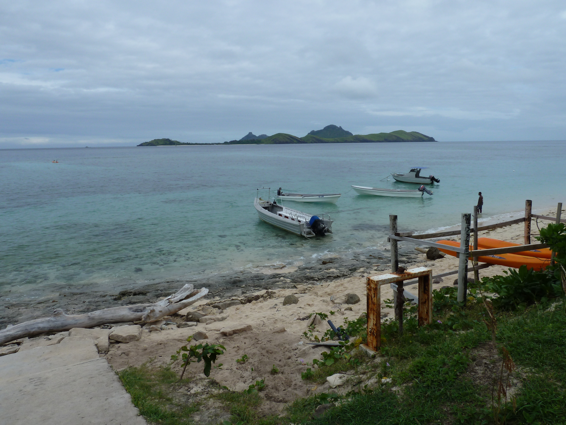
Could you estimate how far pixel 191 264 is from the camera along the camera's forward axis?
16.1 meters

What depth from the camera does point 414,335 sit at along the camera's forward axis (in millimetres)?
5551

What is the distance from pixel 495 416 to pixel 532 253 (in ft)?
24.0

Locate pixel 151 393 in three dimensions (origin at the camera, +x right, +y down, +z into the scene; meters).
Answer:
(-1.88, 2.59, 5.08)

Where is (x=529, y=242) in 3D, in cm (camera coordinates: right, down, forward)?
(689, 82, 993)

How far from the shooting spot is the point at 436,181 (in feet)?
138

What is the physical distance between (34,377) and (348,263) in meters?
12.1

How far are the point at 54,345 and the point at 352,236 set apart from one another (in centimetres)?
1610

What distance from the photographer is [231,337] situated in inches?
288

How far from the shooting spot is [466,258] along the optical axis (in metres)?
6.66

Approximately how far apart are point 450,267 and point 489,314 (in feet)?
31.8

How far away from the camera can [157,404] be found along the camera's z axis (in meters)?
4.79

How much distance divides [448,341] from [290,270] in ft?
33.6

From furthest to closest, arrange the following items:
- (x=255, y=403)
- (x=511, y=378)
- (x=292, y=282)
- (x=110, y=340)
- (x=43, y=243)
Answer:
(x=43, y=243) → (x=292, y=282) → (x=110, y=340) → (x=255, y=403) → (x=511, y=378)

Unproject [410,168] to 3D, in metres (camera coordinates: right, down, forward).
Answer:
(26.42, -9.07, 73.44)

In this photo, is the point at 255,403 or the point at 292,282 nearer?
the point at 255,403

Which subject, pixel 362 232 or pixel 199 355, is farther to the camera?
pixel 362 232

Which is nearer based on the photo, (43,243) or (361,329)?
(361,329)

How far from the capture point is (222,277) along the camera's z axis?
14.3 m

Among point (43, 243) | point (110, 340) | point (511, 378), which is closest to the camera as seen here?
point (511, 378)

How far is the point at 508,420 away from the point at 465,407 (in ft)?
1.25

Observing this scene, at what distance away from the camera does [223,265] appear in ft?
51.9

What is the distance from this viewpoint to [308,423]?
4.06m
